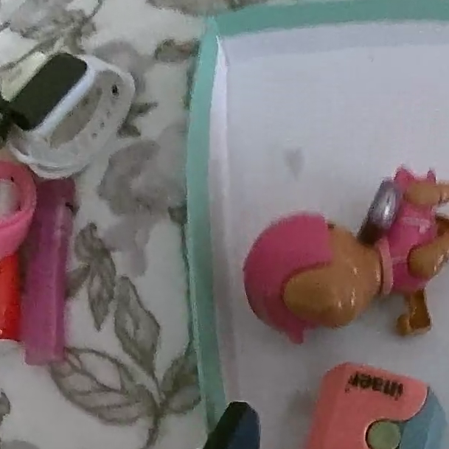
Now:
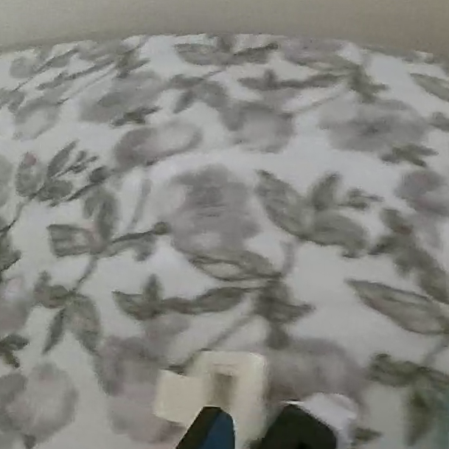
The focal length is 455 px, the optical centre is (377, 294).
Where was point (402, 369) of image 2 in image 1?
[186, 46]
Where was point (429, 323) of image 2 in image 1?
[216, 5]
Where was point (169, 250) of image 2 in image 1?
[8, 35]
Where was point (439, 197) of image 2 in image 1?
out of view
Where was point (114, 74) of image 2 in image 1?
out of view
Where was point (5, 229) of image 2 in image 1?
out of view
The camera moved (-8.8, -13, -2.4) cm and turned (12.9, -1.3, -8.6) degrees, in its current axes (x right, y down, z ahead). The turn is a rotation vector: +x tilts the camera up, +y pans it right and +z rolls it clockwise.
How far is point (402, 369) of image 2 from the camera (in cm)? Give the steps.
Match in image 1: (186, 46)
Lens distortion: too large to triangulate
Depth by eye ≈ 23.8 cm
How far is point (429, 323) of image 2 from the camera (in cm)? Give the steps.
Match in image 1: (216, 5)
Lens distortion: too large to triangulate
Depth by eye ≈ 25.0 cm
